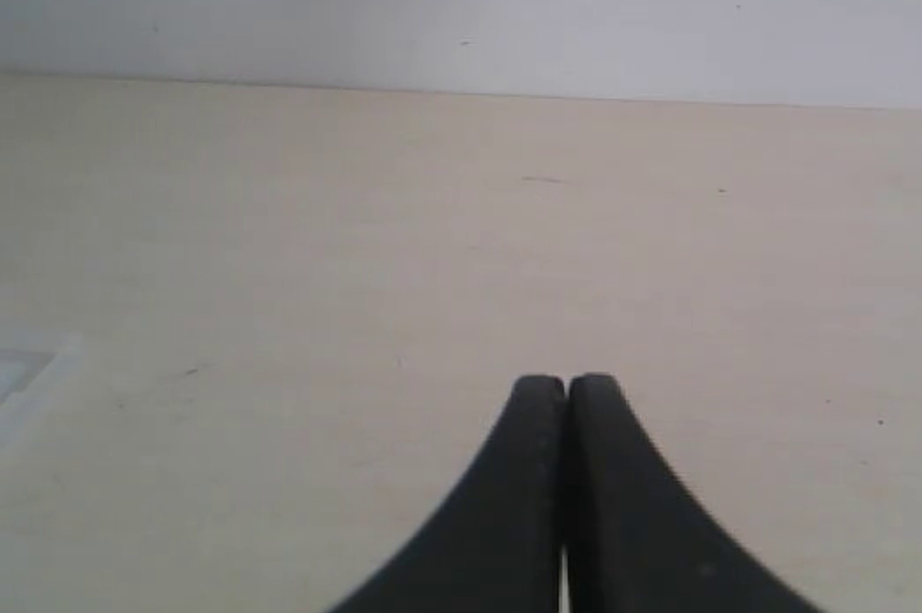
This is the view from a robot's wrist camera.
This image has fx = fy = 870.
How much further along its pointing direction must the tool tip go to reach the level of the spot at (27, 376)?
about 25.7 cm
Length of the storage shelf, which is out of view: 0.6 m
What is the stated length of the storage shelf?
The stated length of the storage shelf is 0.6 m.
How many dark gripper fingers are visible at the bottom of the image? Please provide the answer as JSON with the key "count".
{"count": 2}
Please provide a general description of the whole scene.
The image shows a largely empty, pale surface with a few small dark marks, bordered by a whitish area along the top. A dark gripper extends into view from the bottom, and part of a pale, translucent-looking object is visible at the left edge.
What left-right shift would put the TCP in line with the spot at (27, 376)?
left 24.7 cm
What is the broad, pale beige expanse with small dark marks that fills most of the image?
It is a flat, light-coloured surface that resembles wood.
